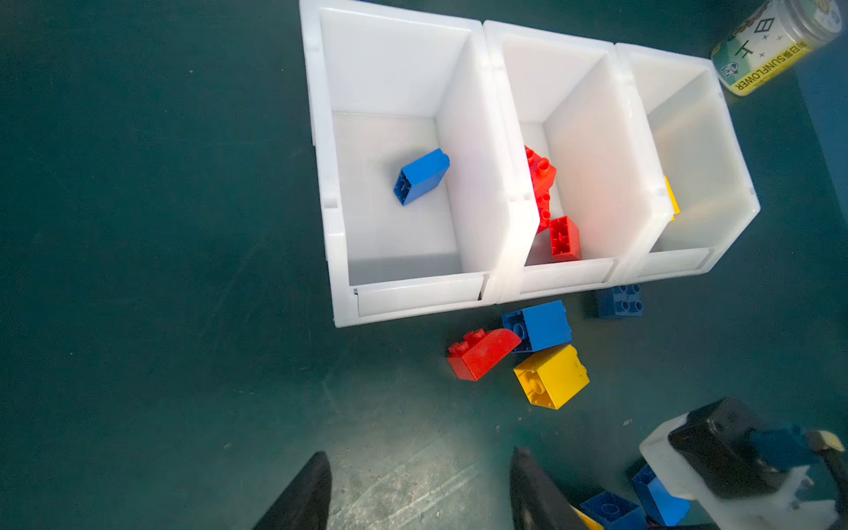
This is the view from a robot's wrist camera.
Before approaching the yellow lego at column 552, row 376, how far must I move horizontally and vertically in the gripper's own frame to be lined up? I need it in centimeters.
You'd move 10.2 centimeters right and 7.3 centimeters down.
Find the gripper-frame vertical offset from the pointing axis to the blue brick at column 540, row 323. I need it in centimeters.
Shift 4.2 centimeters down.
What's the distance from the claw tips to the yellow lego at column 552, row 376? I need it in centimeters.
The gap is 16.5 centimeters.
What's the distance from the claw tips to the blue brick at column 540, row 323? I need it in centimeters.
The gap is 16.6 centimeters.
